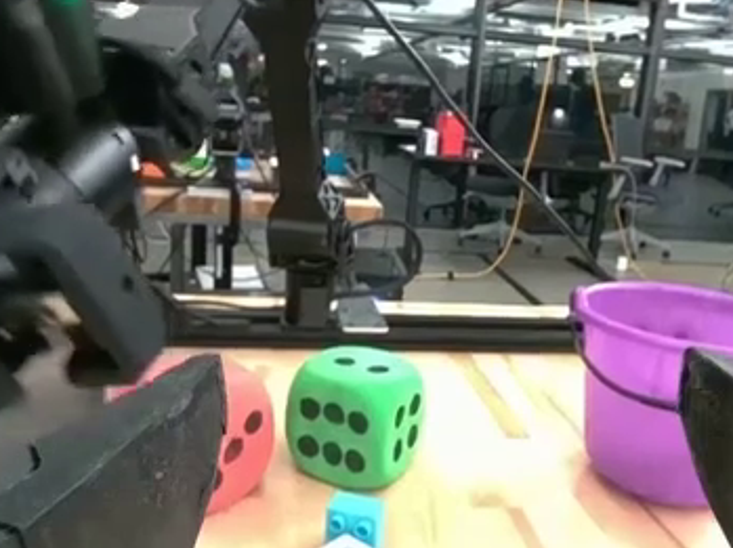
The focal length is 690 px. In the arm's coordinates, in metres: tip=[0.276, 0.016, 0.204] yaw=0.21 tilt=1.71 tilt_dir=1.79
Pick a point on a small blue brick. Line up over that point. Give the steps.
Small blue brick: at (355, 511)
Where the gripper would land: below the image
Offset right in the image ≈ -0.032 m
Offset up in the image ≈ 0.254 m
Image right, in the arm's axes = (cos(yaw), sin(yaw)) = (cos(0.21), sin(0.21)) = (0.978, 0.208)
Image up, in the arm's axes = (-sin(yaw), cos(yaw)) = (-0.208, 0.978)
Move = offset right * image right + offset up * image up = -0.032 * (0.978, 0.208) + 0.254 * (-0.208, 0.978) = (-0.084, 0.242) m
Goal = tip + move = (0.276, 0.016) + (-0.084, 0.242) = (0.192, 0.258) m
Length of the move = sqrt((-0.084)^2 + 0.242^2) = 0.256 m
Lined up to begin with (within 0.02 m)? 0.256 >= 0.02, so no
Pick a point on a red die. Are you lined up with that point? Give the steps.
Red die: at (248, 439)
Where the gripper would land: below the image
Offset right in the image ≈ -0.105 m
Offset up in the image ≈ 0.309 m
Image right, in the arm's axes = (cos(yaw), sin(yaw)) = (cos(0.21), sin(0.21)) = (0.978, 0.208)
Image up, in the arm's axes = (-sin(yaw), cos(yaw)) = (-0.208, 0.978)
Move = offset right * image right + offset up * image up = -0.105 * (0.978, 0.208) + 0.309 * (-0.208, 0.978) = (-0.167, 0.280) m
Goal = tip + move = (0.276, 0.016) + (-0.167, 0.280) = (0.109, 0.296) m
Length of the move = sqrt((-0.167)^2 + 0.280^2) = 0.326 m
Lined up (within 0.02 m)? 0.326 >= 0.02, so no
